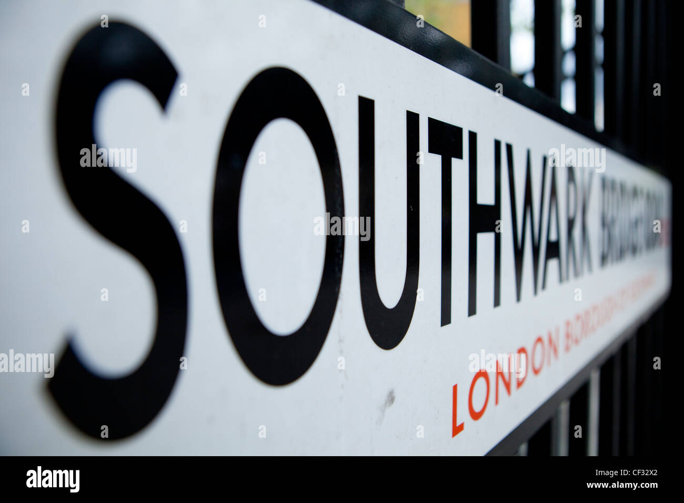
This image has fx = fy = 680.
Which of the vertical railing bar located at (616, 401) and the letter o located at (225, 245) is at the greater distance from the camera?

The vertical railing bar

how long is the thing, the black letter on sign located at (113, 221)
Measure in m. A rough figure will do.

Roughly 0.10 m

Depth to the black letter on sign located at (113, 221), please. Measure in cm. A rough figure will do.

Roughly 17 cm

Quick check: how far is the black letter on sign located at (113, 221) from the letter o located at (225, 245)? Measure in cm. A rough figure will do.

Roughly 3 cm

